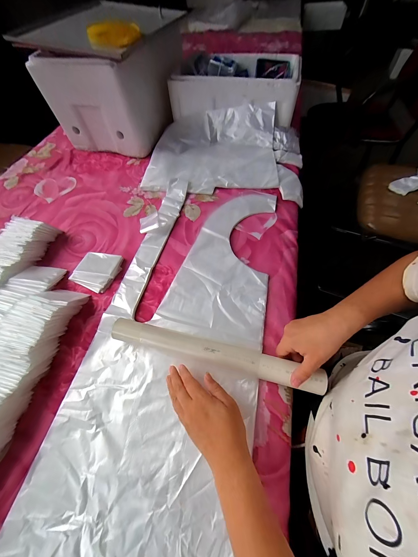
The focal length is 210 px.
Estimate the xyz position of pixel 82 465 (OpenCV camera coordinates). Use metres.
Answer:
(-0.184, 0.272, 0.308)

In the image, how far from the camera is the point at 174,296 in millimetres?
436

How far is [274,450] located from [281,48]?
226.9cm

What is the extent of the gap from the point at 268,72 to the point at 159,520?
46.76 inches

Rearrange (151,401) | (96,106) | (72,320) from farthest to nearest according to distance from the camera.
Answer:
(96,106) > (72,320) > (151,401)

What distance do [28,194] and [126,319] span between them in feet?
1.803

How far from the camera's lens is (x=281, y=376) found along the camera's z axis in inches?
12.96

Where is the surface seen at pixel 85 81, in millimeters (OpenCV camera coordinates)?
(-310, -494, 530)

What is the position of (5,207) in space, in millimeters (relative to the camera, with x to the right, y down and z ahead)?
(-574, -200, 598)

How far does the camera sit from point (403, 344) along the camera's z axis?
22.9 cm

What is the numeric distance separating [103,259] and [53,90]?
1.647 ft

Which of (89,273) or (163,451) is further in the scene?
(89,273)

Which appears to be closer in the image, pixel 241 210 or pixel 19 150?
pixel 241 210

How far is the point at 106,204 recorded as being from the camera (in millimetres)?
589

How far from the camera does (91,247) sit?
521 mm

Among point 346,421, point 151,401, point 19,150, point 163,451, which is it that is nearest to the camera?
point 346,421

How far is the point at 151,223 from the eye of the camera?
0.530 meters

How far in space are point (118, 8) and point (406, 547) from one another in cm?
120.2

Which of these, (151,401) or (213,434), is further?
(151,401)

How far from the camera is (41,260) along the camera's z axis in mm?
504

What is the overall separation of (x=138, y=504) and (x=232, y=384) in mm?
195

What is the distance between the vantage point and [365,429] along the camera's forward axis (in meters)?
0.202

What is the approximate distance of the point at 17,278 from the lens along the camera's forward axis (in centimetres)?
43.5
